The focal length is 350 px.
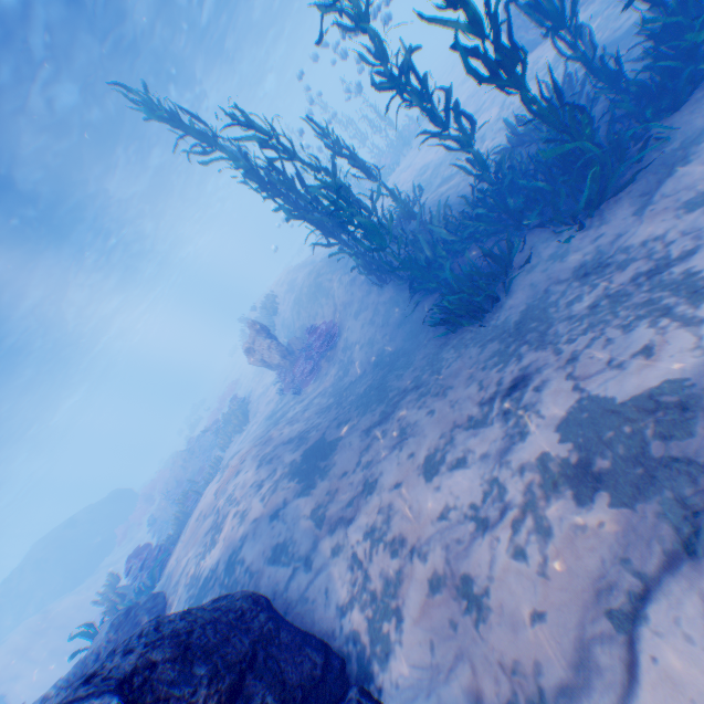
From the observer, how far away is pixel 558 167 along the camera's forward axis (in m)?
6.48

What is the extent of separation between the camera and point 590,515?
8.91 feet

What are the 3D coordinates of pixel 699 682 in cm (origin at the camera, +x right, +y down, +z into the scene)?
(189, 180, 192)

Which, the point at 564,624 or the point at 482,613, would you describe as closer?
the point at 564,624

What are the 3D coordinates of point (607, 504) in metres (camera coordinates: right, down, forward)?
(1.94, 1.16, 2.68)

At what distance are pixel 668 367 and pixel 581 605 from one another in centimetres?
199

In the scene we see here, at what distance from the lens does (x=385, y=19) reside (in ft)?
44.2

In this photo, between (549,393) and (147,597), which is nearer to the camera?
(549,393)

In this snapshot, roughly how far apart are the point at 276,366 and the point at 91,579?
19511 millimetres

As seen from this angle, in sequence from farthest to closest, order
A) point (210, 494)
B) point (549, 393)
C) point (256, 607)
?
point (210, 494), point (256, 607), point (549, 393)

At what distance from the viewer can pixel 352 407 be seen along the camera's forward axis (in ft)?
26.6

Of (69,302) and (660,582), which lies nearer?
(660,582)

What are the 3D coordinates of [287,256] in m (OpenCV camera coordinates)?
(-11.67, -17.34, 64.62)

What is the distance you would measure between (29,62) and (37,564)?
33.5 m

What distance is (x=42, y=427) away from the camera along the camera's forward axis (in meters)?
37.9

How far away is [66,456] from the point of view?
6576 cm

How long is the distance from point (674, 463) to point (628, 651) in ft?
4.04

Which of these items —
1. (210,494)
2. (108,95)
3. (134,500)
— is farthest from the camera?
(134,500)

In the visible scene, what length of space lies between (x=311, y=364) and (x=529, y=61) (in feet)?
43.6

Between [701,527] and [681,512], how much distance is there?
0.41 ft

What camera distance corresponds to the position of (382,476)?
5.15 metres

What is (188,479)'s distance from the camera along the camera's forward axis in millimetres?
17490

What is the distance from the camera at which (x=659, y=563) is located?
2.25 m
